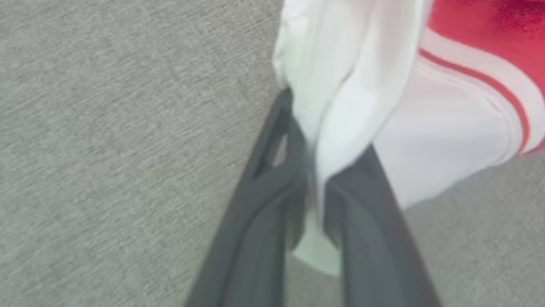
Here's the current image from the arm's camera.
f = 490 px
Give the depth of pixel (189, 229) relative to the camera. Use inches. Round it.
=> 7
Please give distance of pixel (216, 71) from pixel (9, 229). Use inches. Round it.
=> 4
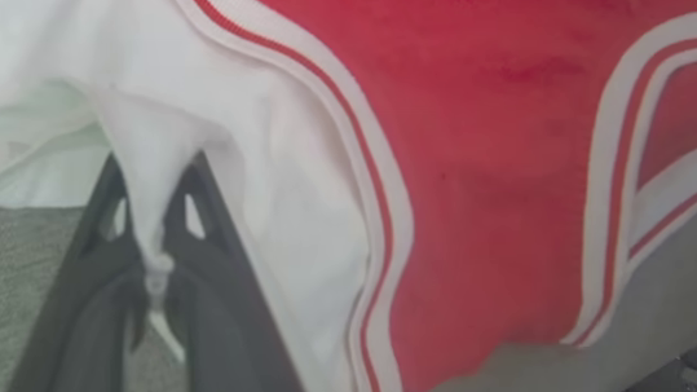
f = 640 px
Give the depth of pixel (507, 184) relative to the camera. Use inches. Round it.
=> 8
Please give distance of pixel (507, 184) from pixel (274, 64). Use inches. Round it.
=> 3
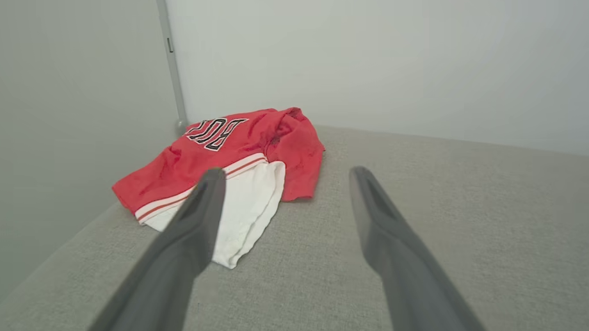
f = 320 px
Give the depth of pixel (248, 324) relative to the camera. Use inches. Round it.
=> 9
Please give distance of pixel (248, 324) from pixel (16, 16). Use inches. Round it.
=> 23
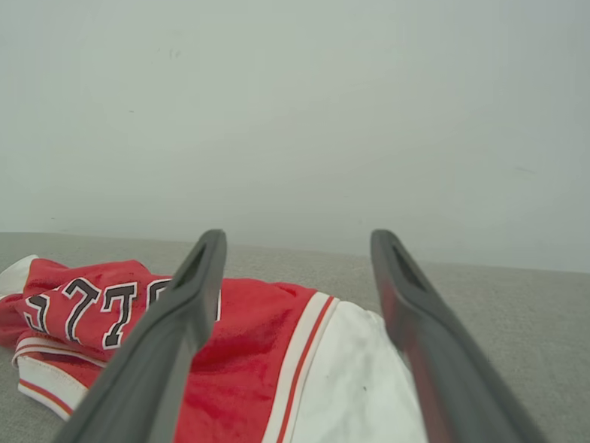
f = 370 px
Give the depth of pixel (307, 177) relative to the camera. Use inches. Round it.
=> 25
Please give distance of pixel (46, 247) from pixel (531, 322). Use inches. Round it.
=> 24
